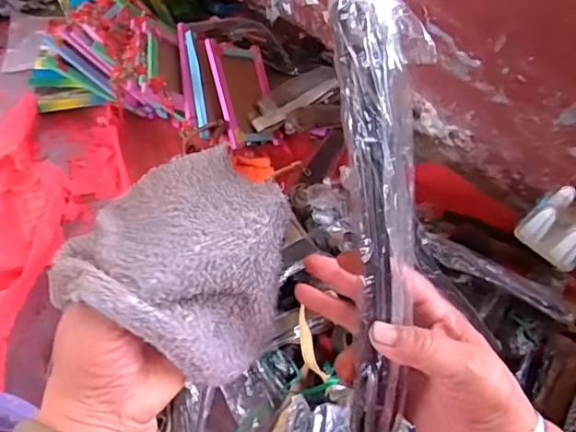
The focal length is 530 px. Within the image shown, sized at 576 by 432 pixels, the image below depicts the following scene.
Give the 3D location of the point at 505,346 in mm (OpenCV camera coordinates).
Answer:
(336, 202, 834)

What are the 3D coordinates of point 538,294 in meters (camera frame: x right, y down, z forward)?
(0.421, 0.131, 0.903)

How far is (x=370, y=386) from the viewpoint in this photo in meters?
0.310

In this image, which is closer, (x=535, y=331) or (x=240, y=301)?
(x=240, y=301)

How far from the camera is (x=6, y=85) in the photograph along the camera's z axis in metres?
1.184

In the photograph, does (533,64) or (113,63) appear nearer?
(533,64)

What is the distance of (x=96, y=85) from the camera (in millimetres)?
1146

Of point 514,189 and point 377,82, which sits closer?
point 377,82

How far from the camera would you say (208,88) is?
3.420ft

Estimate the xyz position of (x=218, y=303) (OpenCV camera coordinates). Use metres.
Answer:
(-0.038, 0.048, 0.290)

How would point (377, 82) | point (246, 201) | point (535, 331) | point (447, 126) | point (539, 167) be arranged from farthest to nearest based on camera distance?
point (447, 126) > point (539, 167) > point (535, 331) > point (246, 201) > point (377, 82)

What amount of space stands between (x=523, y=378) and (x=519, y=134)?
46.8 centimetres

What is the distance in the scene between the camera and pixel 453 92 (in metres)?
1.107

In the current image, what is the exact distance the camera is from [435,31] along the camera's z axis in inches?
40.82

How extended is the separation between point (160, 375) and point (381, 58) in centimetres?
19.6

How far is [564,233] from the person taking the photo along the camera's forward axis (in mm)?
1022

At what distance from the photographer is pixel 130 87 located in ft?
3.355

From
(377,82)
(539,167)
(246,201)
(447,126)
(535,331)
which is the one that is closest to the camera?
(377,82)

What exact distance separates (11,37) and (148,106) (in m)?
0.422

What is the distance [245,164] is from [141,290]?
871 mm

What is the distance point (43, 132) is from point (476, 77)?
0.901m

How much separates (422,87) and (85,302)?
1.048 m

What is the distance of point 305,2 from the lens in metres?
1.280
